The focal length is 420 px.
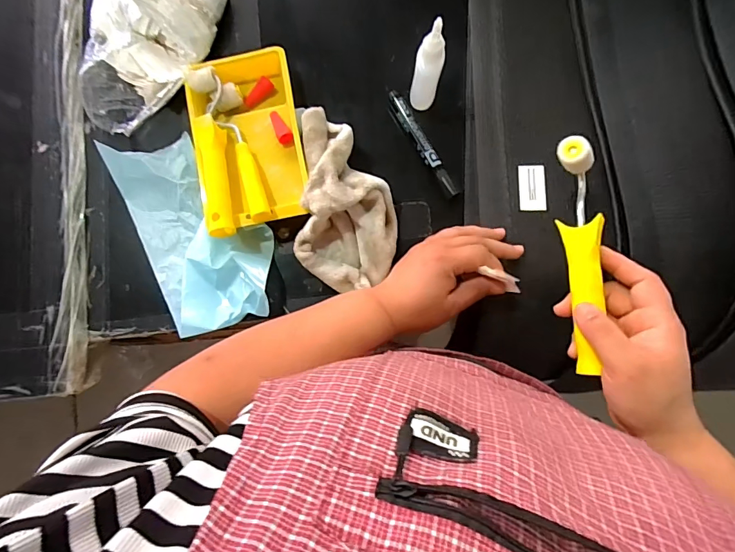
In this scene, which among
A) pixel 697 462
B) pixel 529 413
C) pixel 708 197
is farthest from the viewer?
pixel 708 197

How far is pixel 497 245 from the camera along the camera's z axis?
424mm

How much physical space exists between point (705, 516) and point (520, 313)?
0.237 meters

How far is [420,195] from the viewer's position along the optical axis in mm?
483

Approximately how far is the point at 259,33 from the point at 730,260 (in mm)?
568

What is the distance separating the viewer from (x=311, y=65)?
0.512 m

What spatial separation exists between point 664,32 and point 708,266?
25.2 centimetres

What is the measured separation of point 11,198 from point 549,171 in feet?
2.028

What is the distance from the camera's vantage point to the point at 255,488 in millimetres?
186

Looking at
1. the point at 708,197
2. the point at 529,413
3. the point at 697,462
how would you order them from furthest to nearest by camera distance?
1. the point at 708,197
2. the point at 697,462
3. the point at 529,413

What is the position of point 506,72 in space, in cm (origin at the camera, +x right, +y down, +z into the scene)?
(15.7, -23.2, 48.7)

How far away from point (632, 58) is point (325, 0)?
0.352 m

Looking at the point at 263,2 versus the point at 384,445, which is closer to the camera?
the point at 384,445

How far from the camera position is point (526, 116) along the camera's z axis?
47.2 cm

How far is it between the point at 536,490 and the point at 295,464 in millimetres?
109

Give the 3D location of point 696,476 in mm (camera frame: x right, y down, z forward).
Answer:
(222, 135, 304)

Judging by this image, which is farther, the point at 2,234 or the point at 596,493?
the point at 2,234

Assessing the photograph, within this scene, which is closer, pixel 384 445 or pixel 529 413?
pixel 384 445

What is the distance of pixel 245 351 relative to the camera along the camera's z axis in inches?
13.92

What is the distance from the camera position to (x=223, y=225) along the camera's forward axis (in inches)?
17.13

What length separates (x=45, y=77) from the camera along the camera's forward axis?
0.506 m

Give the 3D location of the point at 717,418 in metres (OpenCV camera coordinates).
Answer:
(1.381, 0.564, 1.773)

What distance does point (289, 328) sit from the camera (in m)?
0.381
